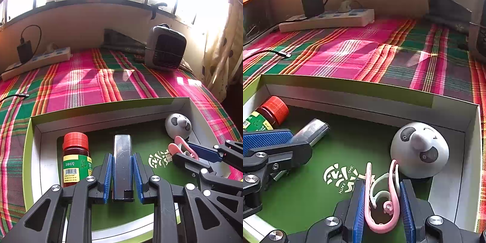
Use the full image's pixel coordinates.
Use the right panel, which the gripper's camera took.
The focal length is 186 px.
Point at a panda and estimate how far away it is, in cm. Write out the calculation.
Location: (420, 149)
Edge pixels: (403, 126), (435, 175)
Size in the image = √((435 - 403)² + (175 - 126)²) = 59 px
Physical size ≈ 4.3 cm
Distance = focal length · physical size / size in the image = 186 · 4.3 / 59 = 13.6 cm
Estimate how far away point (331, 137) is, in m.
0.161
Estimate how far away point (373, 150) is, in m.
0.151
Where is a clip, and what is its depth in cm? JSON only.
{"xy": [384, 202], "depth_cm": 11.8}
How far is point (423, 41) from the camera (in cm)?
29.0
